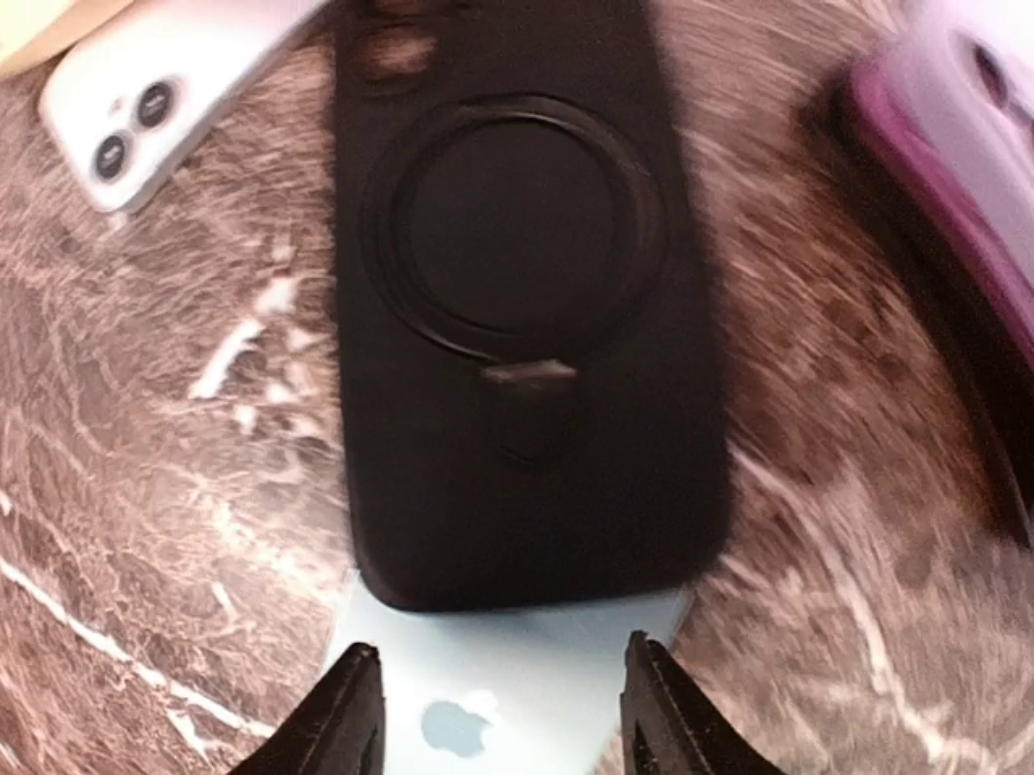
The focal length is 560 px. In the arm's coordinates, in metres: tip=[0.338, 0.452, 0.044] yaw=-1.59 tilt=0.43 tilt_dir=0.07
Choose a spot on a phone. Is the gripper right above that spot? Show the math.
Phone: pixel (141, 87)
Going straight down, the gripper lands at: (509, 615)
Error right in the image ≈ -0.098 m
Error up in the image ≈ 0.134 m
Image right, in the arm's axes = (cos(yaw), sin(yaw)) = (cos(-1.59), sin(-1.59)) = (-0.019, -1.000)
Image up, in the arm's axes = (-sin(yaw), cos(yaw)) = (1.000, -0.019)
Move = error right × image right + error up × image up = -0.098 × (-0.019, -1.000) + 0.134 × (1.000, -0.019) = (0.136, 0.095) m
Goal = tip + move = (0.338, 0.452) + (0.136, 0.095) = (0.474, 0.547) m
Length of the move = √(0.136² + 0.095²) = 0.166 m
Lined up (within 0.02 m)? 0.166 ≥ 0.02, so no
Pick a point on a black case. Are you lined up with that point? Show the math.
Black case: pixel (533, 380)
Going straight down, the gripper lands at: (509, 615)
Error right in the image ≈ 0.005 m
Error up in the image ≈ 0.054 m
Image right, in the arm's axes = (cos(yaw), sin(yaw)) = (cos(-1.59), sin(-1.59)) = (-0.019, -1.000)
Image up, in the arm's axes = (-sin(yaw), cos(yaw)) = (1.000, -0.019)
Move = error right × image right + error up × image up = 0.005 × (-0.019, -1.000) + 0.054 × (1.000, -0.019) = (0.054, -0.006) m
Goal = tip + move = (0.338, 0.452) + (0.054, -0.006) = (0.392, 0.446) m
Length of the move = √(0.054² + (-0.006)²) = 0.054 m
Lined up (within 0.02 m)? 0.054 ≥ 0.02, so no
